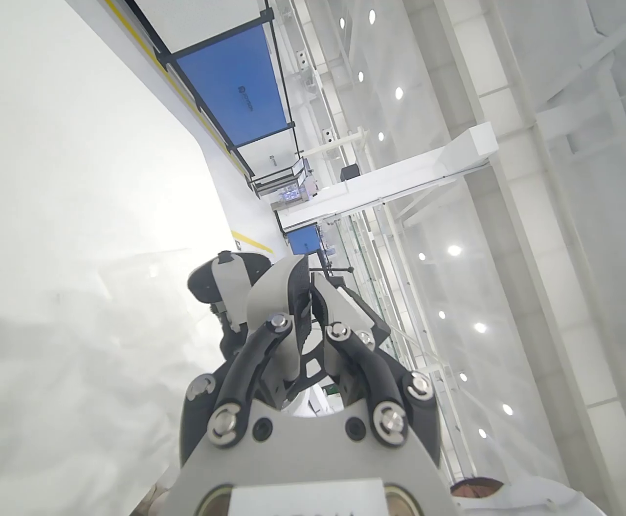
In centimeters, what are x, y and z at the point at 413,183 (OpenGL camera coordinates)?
(133.4, 111.8, -281.8)

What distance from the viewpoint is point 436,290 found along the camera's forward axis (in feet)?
13.269

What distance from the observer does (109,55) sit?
310 mm

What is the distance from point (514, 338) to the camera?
2796 millimetres

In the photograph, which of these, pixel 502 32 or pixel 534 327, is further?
pixel 534 327

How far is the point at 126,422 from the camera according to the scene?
0.628 ft

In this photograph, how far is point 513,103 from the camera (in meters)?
2.093

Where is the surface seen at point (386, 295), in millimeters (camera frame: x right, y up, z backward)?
(1914, -595, -5517)

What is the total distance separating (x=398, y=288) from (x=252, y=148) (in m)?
4.335

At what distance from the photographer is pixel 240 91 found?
2.191 m

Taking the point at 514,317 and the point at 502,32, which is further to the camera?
the point at 514,317

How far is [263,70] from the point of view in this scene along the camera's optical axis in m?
2.043

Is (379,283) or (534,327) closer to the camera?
(534,327)

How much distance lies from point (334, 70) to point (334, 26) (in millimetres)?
741

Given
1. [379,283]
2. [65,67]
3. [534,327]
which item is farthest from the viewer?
[379,283]

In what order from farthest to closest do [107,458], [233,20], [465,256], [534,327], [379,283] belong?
1. [379,283]
2. [465,256]
3. [534,327]
4. [233,20]
5. [107,458]

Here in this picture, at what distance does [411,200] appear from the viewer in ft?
13.278

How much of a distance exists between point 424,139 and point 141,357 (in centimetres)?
402.0

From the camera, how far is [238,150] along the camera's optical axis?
302.1 centimetres

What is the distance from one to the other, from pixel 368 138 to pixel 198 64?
347.5 cm

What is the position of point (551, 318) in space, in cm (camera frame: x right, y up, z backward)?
(249.2, -47.7, -220.6)

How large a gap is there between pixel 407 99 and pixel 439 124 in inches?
30.76

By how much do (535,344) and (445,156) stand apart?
2472 millimetres
